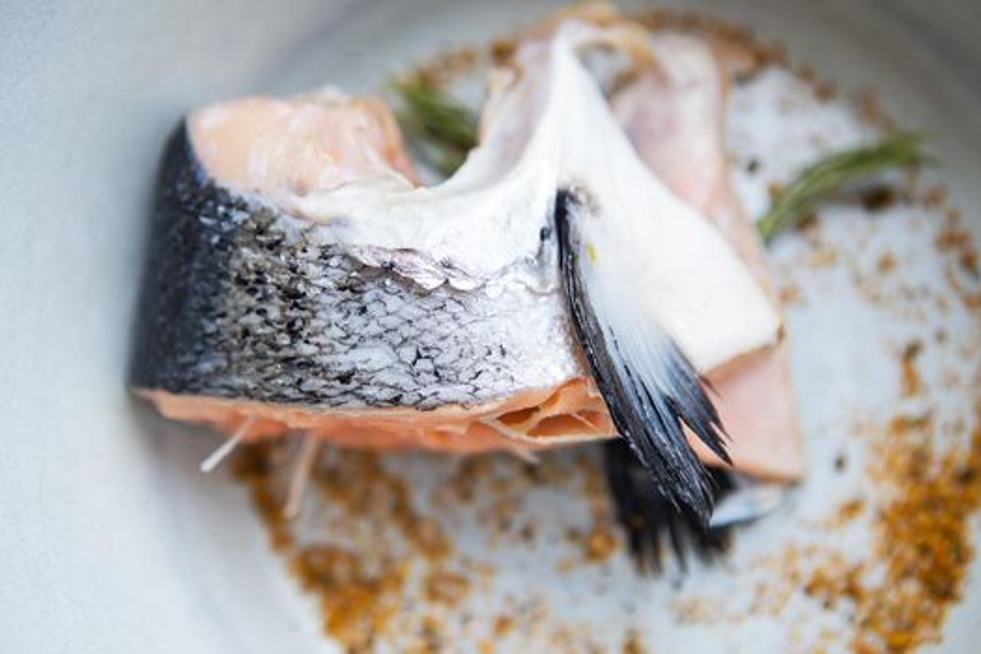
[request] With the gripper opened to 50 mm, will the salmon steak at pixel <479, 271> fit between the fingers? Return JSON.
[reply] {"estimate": false}
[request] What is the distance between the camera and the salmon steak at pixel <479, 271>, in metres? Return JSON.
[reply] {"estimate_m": 0.366}
